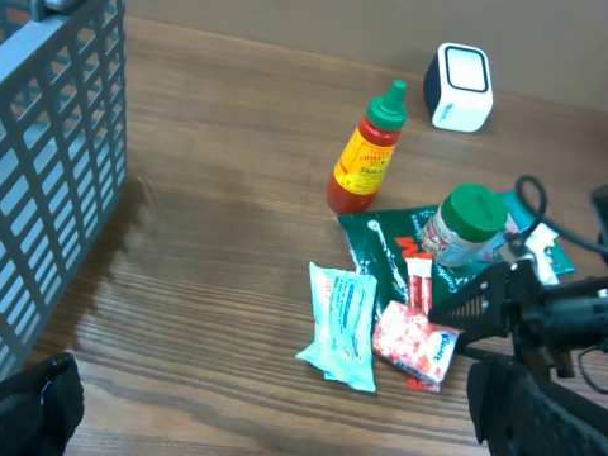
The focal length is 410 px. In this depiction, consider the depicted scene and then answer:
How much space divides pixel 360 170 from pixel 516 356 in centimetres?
24.0

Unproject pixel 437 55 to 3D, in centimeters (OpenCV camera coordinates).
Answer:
(21.7, -28.2, 68.0)

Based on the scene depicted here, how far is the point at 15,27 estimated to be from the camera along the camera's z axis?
1.248ft

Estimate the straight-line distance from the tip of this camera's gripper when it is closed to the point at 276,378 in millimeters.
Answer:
321

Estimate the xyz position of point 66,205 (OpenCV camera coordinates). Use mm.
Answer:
(-192, -18, 321)

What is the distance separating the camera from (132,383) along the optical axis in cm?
36.3

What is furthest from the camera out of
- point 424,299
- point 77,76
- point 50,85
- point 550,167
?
point 550,167

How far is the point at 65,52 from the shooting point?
0.267 m

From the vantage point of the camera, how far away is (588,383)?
466 mm

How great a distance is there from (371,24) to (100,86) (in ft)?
1.759

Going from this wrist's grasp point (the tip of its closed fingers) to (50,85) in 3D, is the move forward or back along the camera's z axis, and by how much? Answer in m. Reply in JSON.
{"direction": "forward", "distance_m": 0.144}

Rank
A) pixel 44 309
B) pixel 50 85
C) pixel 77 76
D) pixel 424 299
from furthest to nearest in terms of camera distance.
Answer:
pixel 424 299
pixel 44 309
pixel 77 76
pixel 50 85

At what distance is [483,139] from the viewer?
27.43 inches

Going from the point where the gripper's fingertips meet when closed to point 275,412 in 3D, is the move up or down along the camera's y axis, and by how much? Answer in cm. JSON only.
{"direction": "down", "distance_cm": 13.6}

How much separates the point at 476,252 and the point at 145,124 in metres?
0.456

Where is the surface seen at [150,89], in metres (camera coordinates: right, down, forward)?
(-0.229, -0.206, 0.598)

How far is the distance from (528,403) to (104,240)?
0.444 meters

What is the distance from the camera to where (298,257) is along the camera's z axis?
0.481 m

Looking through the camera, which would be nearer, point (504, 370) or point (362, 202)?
point (504, 370)

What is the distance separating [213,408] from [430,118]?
0.562 m

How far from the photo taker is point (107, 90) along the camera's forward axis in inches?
12.97

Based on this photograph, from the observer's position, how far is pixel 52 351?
0.362 m

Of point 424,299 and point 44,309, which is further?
point 424,299

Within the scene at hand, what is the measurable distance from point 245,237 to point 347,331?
161 millimetres

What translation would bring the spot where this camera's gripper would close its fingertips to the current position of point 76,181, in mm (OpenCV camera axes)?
(-179, -72, 229)

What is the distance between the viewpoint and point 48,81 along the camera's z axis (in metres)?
0.235

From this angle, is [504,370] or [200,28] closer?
[504,370]
